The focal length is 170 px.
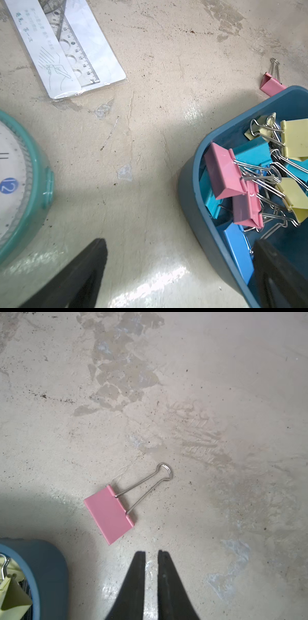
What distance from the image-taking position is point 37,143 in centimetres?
15.7

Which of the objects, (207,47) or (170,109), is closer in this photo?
(170,109)

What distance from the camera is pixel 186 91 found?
0.727 ft

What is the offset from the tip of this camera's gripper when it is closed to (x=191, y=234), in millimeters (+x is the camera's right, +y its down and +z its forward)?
(21, 30, 81)

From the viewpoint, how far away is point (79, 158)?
6.84 inches

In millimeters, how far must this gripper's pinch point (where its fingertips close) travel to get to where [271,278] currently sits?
43

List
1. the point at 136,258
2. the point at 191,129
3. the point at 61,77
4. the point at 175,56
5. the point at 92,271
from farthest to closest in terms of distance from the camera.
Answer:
the point at 175,56
the point at 191,129
the point at 61,77
the point at 136,258
the point at 92,271

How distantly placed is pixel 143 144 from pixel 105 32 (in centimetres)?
13.6

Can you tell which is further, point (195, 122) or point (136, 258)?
point (195, 122)

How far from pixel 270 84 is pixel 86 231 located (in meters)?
0.316

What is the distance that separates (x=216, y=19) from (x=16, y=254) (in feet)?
1.216

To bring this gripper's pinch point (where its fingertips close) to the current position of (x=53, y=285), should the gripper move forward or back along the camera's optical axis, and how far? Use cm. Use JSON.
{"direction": "back", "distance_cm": 2.3}

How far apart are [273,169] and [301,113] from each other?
99mm

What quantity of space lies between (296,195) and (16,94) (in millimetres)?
303

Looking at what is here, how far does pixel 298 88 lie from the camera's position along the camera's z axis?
190 millimetres

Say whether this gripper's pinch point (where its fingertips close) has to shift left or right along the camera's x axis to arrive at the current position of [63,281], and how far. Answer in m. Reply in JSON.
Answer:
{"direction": "left", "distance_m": 0.051}

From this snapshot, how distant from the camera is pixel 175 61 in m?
0.231

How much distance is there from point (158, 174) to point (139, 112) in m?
0.068

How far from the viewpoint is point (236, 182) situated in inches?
6.20

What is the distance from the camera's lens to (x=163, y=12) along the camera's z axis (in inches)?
9.81

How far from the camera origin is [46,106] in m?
0.179

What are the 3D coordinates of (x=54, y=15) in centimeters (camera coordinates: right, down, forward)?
(-10.1, -13.6, 20.0)

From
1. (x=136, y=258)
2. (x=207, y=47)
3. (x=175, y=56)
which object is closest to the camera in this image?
(x=136, y=258)

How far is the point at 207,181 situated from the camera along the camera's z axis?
18.8cm

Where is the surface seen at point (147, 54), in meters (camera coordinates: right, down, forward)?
(-0.007, -0.119, 0.222)

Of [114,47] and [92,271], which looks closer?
[92,271]

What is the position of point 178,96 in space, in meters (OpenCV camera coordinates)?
(0.032, -0.068, 0.216)
